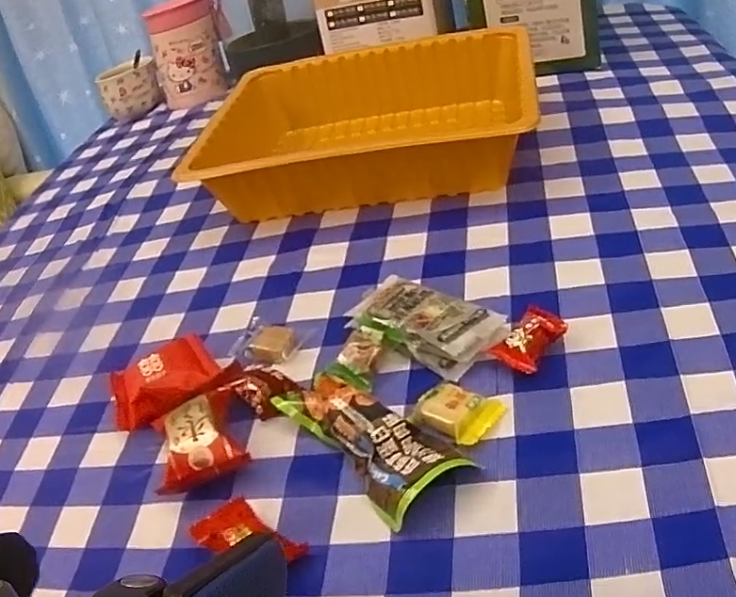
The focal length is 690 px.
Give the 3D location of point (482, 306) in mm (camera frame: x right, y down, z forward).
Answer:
(66, 5, 405)

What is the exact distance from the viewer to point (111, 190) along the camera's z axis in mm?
695

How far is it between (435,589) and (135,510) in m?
0.17

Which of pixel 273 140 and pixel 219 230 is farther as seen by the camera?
pixel 273 140

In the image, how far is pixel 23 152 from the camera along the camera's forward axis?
152.0 centimetres

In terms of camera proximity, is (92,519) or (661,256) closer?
(92,519)

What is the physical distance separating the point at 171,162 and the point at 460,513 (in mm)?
537

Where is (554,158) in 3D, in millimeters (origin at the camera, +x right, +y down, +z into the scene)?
(142, -111, 532)

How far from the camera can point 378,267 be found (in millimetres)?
466

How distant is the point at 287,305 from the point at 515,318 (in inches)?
5.91

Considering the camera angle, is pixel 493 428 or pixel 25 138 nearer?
pixel 493 428

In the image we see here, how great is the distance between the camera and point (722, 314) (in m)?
0.35

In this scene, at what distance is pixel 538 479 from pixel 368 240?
24.3cm

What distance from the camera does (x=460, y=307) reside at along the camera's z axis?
379mm

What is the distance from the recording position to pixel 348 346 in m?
0.38

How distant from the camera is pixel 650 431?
0.30m

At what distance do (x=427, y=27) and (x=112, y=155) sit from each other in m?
0.39

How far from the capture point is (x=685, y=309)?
36.0 centimetres

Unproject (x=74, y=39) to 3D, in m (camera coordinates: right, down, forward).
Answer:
(-0.634, -0.546, 1.330)

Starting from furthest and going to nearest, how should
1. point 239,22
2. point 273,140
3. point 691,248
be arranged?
1. point 239,22
2. point 273,140
3. point 691,248

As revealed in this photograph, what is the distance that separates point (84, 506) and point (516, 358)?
249 millimetres

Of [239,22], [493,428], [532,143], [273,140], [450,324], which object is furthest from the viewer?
[239,22]

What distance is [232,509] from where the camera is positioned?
0.31 metres
